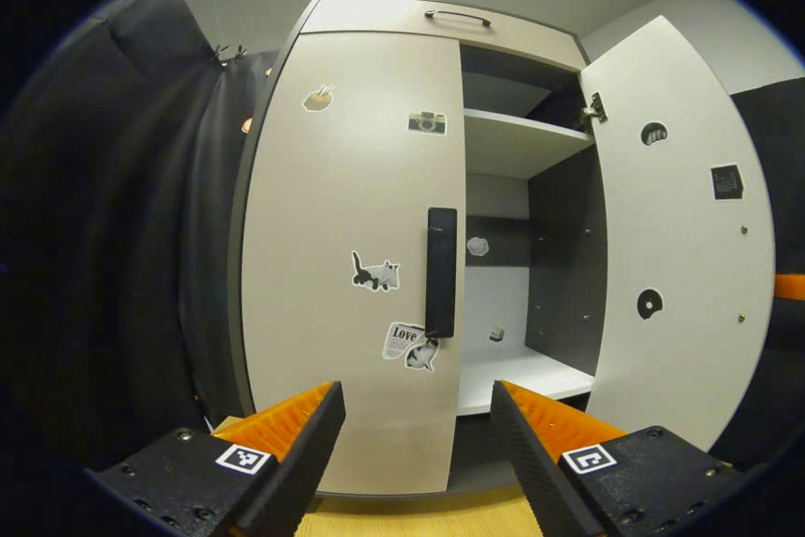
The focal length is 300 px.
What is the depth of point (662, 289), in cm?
26.7
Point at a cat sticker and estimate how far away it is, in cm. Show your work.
Pixel: (375, 278)
Opposite edges: (354, 268), (399, 281)
Size in pixels = √((399 − 354)² + (281 − 268)²) = 47 px
True size ≈ 5.2 cm
Distance = focal length × true size / size in pixels = 300 × 5.2 / 47 = 33.2 cm
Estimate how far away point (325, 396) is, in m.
0.13
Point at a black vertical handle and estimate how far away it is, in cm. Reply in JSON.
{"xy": [442, 217], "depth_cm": 32.2}
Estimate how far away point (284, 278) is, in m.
0.31
